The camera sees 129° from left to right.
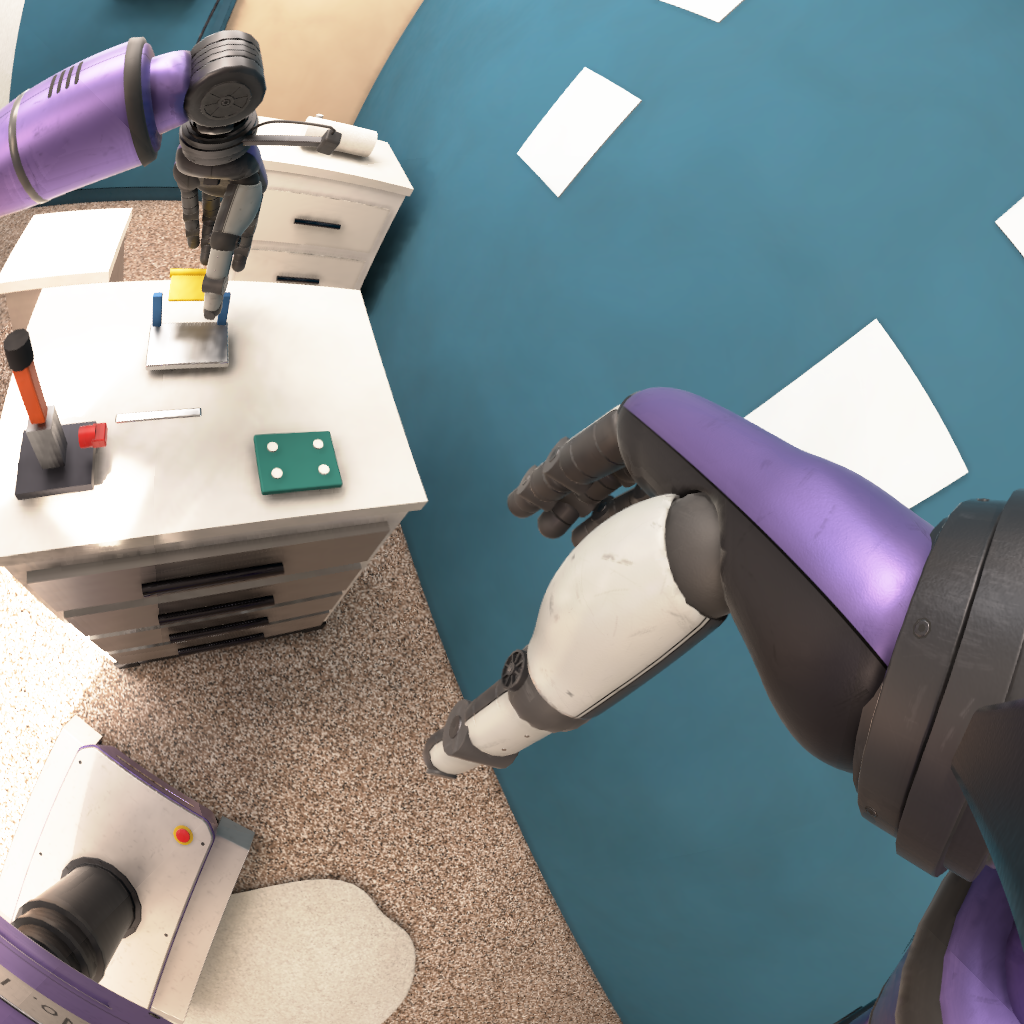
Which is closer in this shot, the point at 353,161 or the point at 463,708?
the point at 463,708

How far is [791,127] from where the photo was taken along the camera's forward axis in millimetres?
481

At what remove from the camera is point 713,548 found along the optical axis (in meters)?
0.115

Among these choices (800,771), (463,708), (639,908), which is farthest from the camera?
(639,908)

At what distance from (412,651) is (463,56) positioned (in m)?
2.209

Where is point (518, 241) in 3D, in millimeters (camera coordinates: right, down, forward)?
(17, -694, 1029)

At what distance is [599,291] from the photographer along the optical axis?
871mm

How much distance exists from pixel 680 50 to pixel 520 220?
60.9 centimetres

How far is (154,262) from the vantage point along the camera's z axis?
4.876 feet

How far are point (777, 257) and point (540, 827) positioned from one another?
162.4cm

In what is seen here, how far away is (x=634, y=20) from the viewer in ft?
2.001

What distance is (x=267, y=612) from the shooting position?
0.900m

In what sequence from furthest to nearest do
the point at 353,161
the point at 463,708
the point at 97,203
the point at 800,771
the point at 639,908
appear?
the point at 97,203
the point at 353,161
the point at 639,908
the point at 800,771
the point at 463,708

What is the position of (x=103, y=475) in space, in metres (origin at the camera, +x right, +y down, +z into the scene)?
(-0.540, -0.048, 0.431)

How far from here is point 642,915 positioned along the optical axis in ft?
3.027

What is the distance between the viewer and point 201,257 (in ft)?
1.753

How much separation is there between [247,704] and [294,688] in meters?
0.157

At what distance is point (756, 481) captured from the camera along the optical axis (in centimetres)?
10.7

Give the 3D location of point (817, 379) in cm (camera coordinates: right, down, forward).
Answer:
(47.0, -20.4, 57.2)

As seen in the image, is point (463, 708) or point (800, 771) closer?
point (463, 708)

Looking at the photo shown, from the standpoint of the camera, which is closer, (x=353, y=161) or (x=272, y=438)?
(x=272, y=438)

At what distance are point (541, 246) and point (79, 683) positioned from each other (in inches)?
67.36

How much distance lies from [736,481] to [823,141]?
32.73 inches
